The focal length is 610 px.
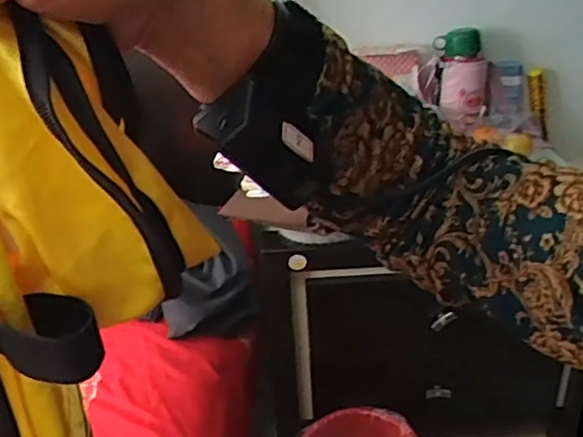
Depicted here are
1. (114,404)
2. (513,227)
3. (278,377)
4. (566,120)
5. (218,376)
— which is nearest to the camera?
(513,227)

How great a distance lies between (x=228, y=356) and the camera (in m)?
0.945

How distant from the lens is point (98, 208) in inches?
10.17

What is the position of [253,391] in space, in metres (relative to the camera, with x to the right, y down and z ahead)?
(-0.071, 0.322, 1.141)

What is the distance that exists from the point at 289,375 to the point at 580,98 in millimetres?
784

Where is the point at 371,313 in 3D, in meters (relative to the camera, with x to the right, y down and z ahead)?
(0.127, 0.150, 0.969)

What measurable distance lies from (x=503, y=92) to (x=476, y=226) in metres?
0.926

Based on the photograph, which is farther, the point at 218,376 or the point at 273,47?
the point at 218,376

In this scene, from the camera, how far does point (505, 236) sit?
12.34 inches

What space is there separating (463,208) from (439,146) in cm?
3.8

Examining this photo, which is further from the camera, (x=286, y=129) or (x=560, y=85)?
(x=560, y=85)

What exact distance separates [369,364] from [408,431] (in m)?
0.120

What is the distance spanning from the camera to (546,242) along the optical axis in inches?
11.72

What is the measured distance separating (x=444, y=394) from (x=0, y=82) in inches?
37.43

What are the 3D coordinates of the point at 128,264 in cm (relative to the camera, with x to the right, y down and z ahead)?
(-7.2, 2.0, 27.0)

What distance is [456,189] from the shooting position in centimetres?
34.0

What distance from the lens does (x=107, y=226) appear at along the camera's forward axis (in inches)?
10.30

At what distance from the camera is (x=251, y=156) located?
26.1 centimetres

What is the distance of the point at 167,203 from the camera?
0.262 m

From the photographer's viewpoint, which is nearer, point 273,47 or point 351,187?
point 273,47

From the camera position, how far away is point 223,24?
0.265 meters

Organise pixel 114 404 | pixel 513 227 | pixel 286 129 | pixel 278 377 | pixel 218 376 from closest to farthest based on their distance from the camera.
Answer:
pixel 286 129 → pixel 513 227 → pixel 114 404 → pixel 218 376 → pixel 278 377

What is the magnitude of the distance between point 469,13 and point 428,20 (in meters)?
0.105
